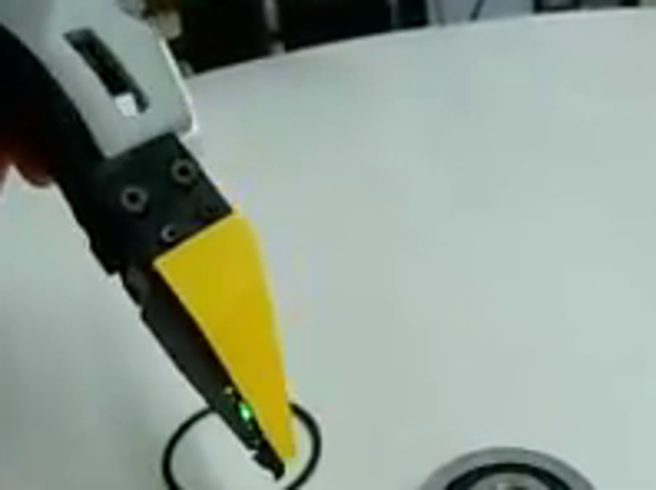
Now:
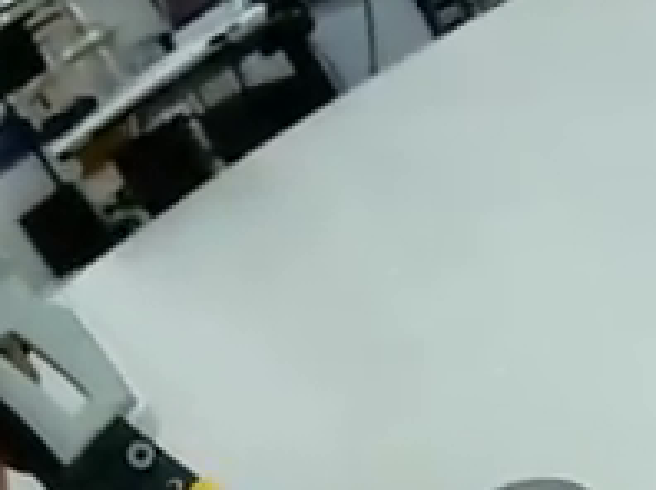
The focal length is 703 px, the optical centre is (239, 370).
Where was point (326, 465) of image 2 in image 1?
[325, 361]
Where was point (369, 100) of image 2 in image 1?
[464, 41]
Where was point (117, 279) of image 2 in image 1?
hidden
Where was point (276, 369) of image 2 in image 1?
[300, 251]
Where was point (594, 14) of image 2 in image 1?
out of view
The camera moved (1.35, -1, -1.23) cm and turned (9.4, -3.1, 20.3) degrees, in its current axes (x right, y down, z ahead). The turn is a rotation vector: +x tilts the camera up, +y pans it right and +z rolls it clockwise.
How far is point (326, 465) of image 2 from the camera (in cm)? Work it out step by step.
Same point in image 1: (325, 361)
Lens distortion: small
Corrected for the turn = (325, 361) rotated by (-9.4, 3.1, -20.3) degrees = (376, 438)
Parallax in x = 376 - 326 = 50 px
Pixels from centre = 376 - 239 = 137 px
Depth = (focal length * move right - pixels from centre * move ahead) / parallax = (703 * 1.35 - 137 * (-1.23)) / 50 = (949.05 - (-168.51)) / 50 = 1117.56 / 50 = 22.4 cm
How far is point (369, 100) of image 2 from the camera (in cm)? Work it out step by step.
Same point in image 1: (464, 41)
Lens distortion: too large to triangulate
Estimated depth ~ 58.5 cm
